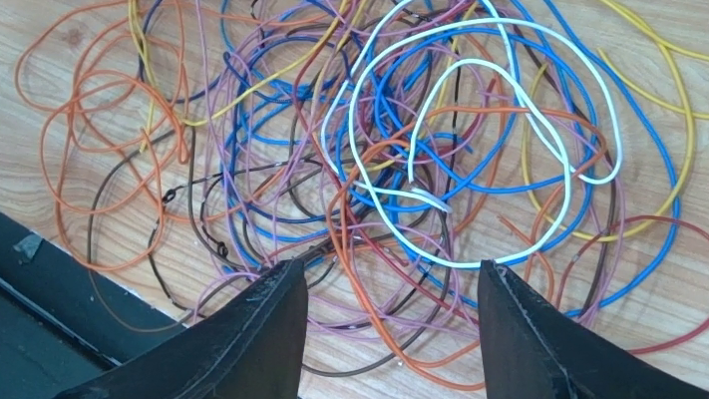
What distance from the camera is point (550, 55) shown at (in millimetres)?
268

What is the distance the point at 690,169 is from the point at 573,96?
0.057 metres

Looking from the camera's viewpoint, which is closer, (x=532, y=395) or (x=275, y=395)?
(x=532, y=395)

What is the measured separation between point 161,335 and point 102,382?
261mm

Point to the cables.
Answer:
(436, 118)

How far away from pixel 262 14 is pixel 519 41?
0.148 m

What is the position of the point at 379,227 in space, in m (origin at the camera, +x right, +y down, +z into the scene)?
(0.012, 0.013, 0.291)

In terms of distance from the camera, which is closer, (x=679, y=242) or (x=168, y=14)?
(x=679, y=242)

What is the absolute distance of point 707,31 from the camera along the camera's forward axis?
10.18 inches

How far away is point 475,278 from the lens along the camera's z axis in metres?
0.267

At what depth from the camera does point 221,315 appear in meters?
0.110

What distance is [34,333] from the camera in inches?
14.07

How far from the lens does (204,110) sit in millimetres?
354

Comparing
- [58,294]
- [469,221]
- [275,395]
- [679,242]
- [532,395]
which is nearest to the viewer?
[532,395]

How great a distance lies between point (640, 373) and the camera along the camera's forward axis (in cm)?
8.0

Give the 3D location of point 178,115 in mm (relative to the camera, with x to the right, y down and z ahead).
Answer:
(-96, -46, 360)

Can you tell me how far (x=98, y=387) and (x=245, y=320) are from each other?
0.096ft

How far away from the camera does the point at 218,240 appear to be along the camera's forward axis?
0.320 metres
